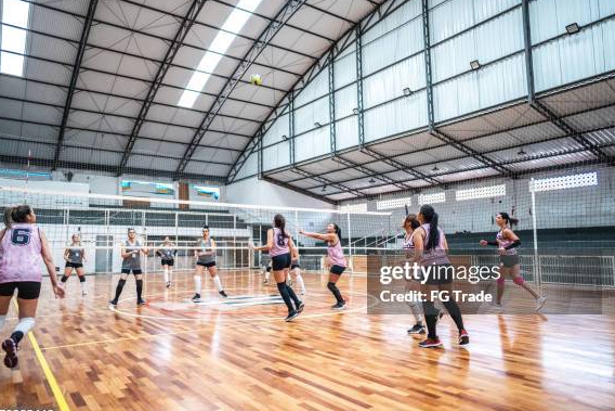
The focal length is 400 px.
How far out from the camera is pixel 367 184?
29620mm

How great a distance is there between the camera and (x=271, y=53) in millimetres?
23451

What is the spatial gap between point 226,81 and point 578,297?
20988 millimetres

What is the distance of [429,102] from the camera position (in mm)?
19910

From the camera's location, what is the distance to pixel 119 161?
28038 millimetres

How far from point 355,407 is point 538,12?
1859 centimetres

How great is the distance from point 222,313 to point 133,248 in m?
2.84

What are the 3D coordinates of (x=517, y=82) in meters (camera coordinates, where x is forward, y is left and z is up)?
(17.11, -8.89, 5.19)

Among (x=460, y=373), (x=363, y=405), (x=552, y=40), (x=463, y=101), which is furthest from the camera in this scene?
(x=463, y=101)

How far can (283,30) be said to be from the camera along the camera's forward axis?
22.1m

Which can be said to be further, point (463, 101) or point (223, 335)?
point (463, 101)

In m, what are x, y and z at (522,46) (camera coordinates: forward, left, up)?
(16.90, -9.00, 6.66)

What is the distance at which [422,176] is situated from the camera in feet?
86.4

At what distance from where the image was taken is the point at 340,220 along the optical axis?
3198 cm

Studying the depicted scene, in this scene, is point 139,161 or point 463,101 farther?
point 139,161

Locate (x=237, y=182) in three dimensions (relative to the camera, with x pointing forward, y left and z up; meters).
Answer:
(32.39, 5.61, 1.83)

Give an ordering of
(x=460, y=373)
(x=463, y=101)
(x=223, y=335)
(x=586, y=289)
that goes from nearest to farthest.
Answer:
(x=460, y=373), (x=223, y=335), (x=586, y=289), (x=463, y=101)

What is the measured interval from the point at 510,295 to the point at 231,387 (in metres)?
8.88

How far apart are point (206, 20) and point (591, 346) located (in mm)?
20720

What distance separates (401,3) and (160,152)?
722 inches

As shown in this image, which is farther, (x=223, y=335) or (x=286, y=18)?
(x=286, y=18)

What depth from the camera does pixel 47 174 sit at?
84.1 feet

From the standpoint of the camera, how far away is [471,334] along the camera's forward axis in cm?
563
